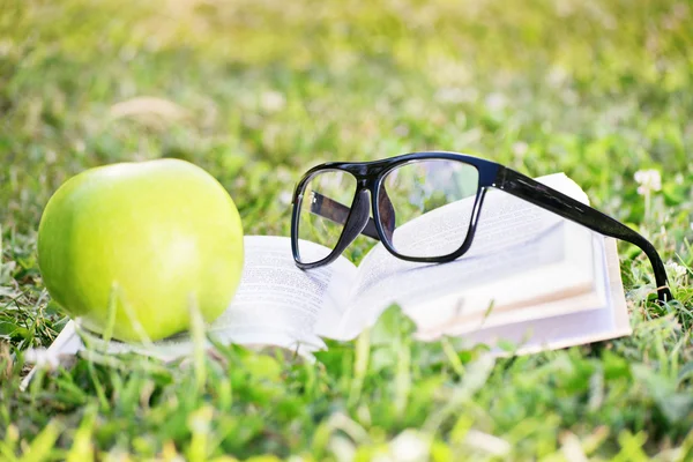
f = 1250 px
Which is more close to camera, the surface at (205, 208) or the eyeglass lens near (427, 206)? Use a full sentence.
Measured from the camera, the closer of the surface at (205, 208) and the eyeglass lens near (427, 206) is the surface at (205, 208).
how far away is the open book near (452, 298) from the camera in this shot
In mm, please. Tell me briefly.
The open book near (452, 298) sits 465 mm from the camera.
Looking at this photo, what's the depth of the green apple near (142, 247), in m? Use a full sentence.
The distance between the lens and the green apple near (142, 247) is 0.468 m.
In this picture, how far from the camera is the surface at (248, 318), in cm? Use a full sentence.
From the viewpoint of this photo, the surface at (248, 318) is 48.9 cm away.
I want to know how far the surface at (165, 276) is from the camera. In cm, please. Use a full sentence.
The distance between the lens and the surface at (165, 276) is 47.1 cm.
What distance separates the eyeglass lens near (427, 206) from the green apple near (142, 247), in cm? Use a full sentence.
A straight line from the eyeglass lens near (427, 206) to the green apple near (142, 247) would be 16.9 cm long.
